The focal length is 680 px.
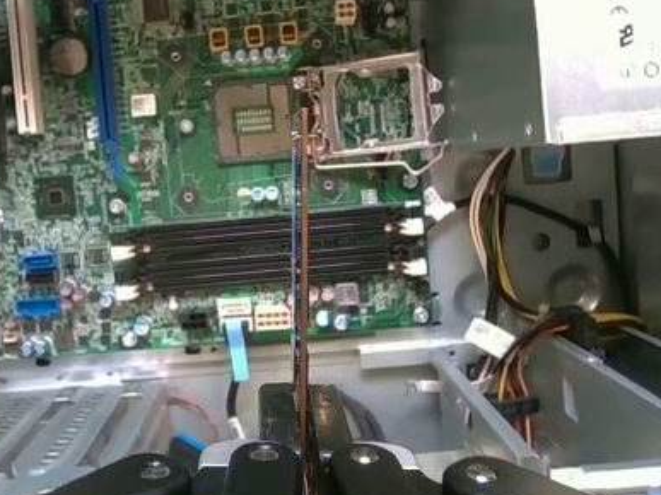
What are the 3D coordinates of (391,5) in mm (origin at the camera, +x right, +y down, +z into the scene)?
(31, -123, 341)

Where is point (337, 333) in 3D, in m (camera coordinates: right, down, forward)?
(0.003, 0.046, 0.367)

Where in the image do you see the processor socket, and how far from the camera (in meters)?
[371,108], 0.355 meters

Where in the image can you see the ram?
[298,277]

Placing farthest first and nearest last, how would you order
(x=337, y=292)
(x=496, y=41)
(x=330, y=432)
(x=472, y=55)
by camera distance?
1. (x=337, y=292)
2. (x=472, y=55)
3. (x=496, y=41)
4. (x=330, y=432)

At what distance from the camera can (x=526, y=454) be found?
24.4cm

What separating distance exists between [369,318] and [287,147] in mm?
101

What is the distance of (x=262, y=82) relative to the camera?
34.8 centimetres

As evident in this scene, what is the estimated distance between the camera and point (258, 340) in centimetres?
36.7

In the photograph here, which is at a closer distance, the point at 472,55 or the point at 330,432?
the point at 330,432

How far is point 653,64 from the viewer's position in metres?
0.223

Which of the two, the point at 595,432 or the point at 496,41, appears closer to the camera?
the point at 496,41

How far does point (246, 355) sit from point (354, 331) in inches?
2.40

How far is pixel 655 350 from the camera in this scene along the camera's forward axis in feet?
1.007

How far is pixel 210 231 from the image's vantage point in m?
0.351

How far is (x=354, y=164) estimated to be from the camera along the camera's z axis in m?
0.349

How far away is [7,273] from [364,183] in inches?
7.78

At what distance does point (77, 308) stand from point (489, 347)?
0.215 metres

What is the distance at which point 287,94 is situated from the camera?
1.147ft
